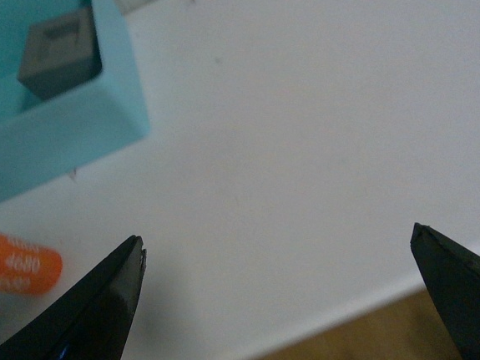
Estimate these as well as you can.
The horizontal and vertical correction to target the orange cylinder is 200 millimetres to the left and 139 millimetres down.
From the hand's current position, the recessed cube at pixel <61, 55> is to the left.
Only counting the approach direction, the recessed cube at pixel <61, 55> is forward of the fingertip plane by 292 millimetres.
